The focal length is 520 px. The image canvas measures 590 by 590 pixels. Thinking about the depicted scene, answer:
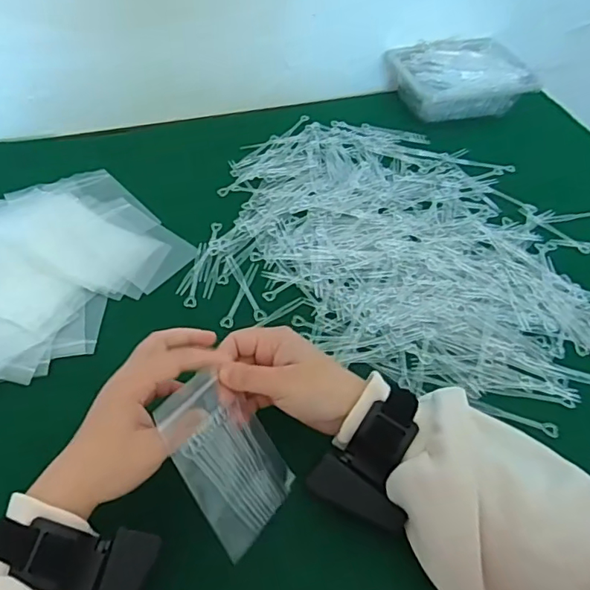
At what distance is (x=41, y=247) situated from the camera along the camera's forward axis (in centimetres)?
50.7

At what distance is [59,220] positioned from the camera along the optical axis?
1.752 feet

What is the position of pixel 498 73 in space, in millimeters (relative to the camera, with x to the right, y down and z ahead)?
(264, -290, 709)

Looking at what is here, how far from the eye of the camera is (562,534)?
13.25 inches

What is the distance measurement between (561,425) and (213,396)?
0.296m

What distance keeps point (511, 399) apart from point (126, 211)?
1.401 feet

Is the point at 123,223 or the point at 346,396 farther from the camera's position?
the point at 123,223

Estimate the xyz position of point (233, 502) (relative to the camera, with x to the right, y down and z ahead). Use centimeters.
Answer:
(-4.3, 14.4, 36.1)

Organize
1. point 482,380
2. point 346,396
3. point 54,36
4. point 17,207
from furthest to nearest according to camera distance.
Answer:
point 54,36 → point 17,207 → point 482,380 → point 346,396

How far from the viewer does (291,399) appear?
38.5 cm

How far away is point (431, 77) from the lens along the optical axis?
0.700 meters

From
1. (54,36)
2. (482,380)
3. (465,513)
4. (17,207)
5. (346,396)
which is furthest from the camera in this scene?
(54,36)

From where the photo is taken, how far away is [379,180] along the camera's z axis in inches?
24.96

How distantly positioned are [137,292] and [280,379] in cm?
19.6

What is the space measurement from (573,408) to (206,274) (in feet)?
1.160

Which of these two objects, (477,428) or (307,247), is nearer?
(477,428)

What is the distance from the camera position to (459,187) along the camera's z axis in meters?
0.644

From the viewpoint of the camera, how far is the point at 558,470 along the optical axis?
1.229ft

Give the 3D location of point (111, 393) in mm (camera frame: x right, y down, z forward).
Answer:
(-123, 66, 342)

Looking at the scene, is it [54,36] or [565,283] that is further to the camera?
[54,36]

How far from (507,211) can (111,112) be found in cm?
54.9

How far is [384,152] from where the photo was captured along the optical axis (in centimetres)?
67.9

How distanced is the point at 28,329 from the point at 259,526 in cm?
26.6
